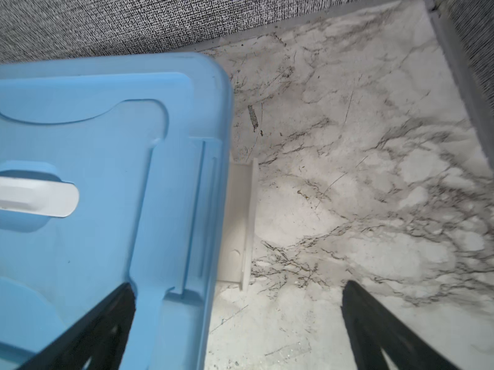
From the end effector's own viewpoint, up or down to point at the blue lid at (118,126)?
[a] down
[b] up
[b]
Need to know: does aligning with the blue lid at (118,126) require a leftward move of the jaws?
[a] No
[b] Yes
[b]
how far forward along the approach axis is the blue lid at (118,126) relative to the finger tips
[a] 0.102 m
[b] 0.057 m
[a]
